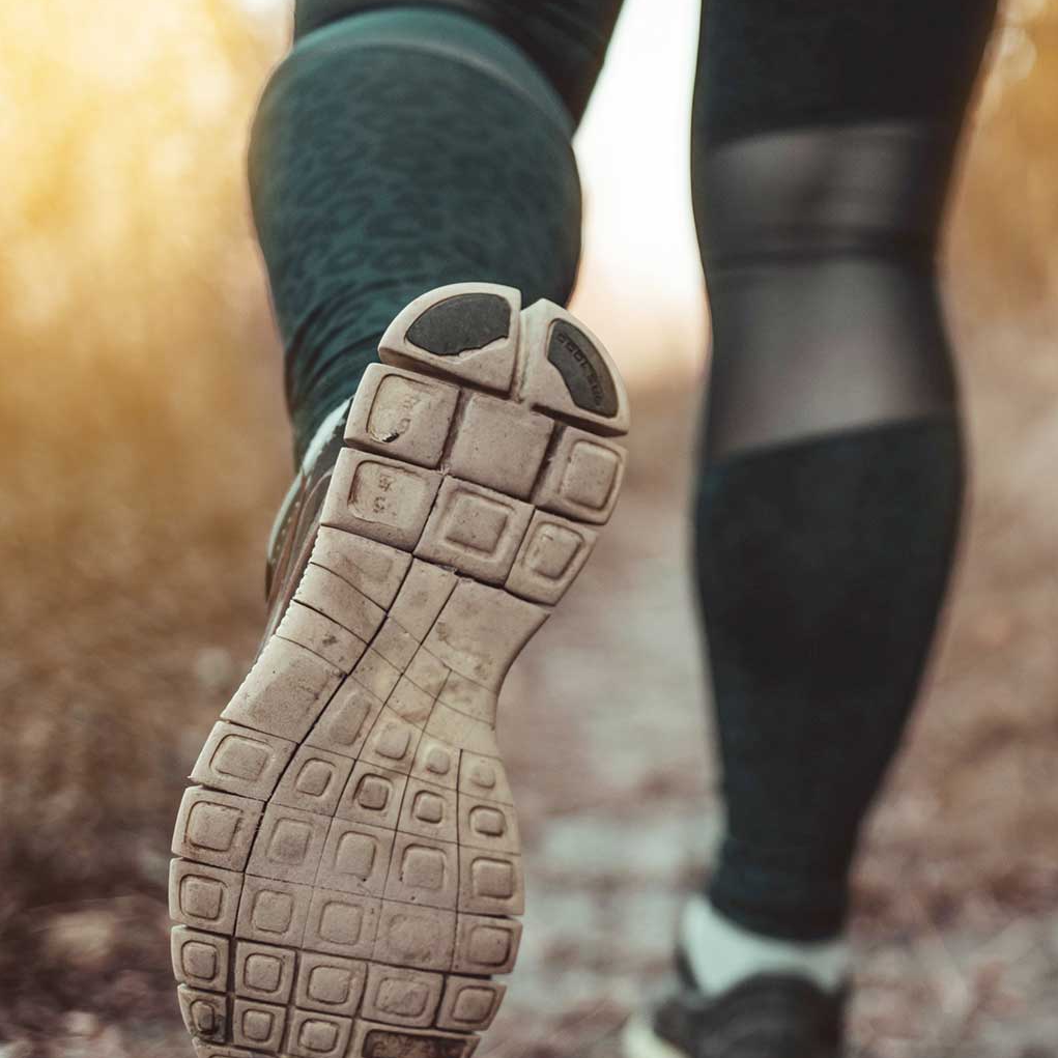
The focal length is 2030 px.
the depth at the rubber outsole at x=392, y=727?
Options: 8.2 inches | 26.3 inches | 4.5 inches | 14.7 inches
26.3 inches
the depth at the shoe upper at x=301, y=516?
Options: 27.1 inches | 40.6 inches
27.1 inches
the depth at point x=844, y=706?
Options: 70.7 inches | 34.7 inches | 49.5 inches
34.7 inches
the depth at point x=257, y=783?
Options: 25.8 inches | 15.7 inches
25.8 inches
the depth at point x=487, y=28?
Options: 7.3 inches | 29.7 inches | 14.8 inches | 59.9 inches
29.7 inches
the depth at point x=345, y=919?
Options: 51.3 inches | 26.0 inches
26.0 inches
